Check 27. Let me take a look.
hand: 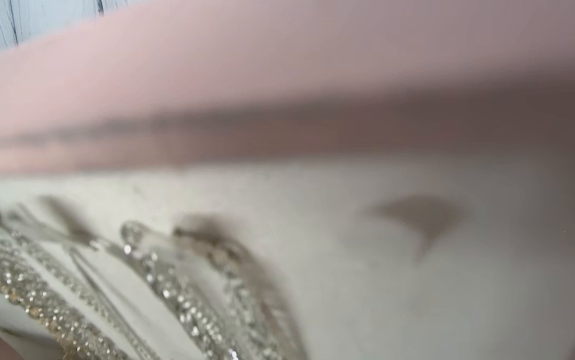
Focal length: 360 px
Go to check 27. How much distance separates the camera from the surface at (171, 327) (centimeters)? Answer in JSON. {"answer_cm": 8.6}
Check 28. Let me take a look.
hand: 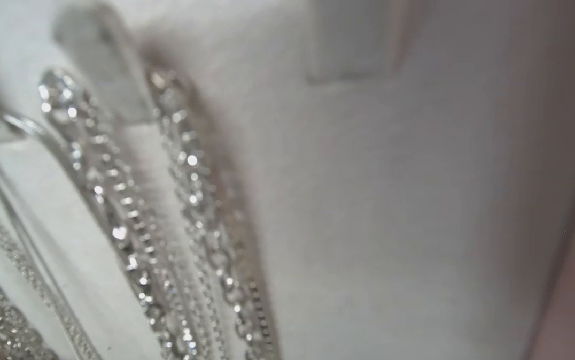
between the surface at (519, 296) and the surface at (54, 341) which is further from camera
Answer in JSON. {"answer": "surface at (54, 341)"}
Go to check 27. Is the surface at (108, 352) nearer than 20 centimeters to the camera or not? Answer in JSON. {"answer": true}
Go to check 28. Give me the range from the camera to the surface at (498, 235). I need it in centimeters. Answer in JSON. {"answer_cm": 5.7}
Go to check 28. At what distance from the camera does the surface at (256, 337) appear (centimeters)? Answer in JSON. {"answer_cm": 7.3}
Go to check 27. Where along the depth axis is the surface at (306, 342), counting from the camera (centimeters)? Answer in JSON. {"answer_cm": 7.5}
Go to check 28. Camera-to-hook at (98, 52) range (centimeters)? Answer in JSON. {"answer_cm": 4.4}
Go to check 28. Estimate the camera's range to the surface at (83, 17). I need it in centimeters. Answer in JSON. {"answer_cm": 4.2}
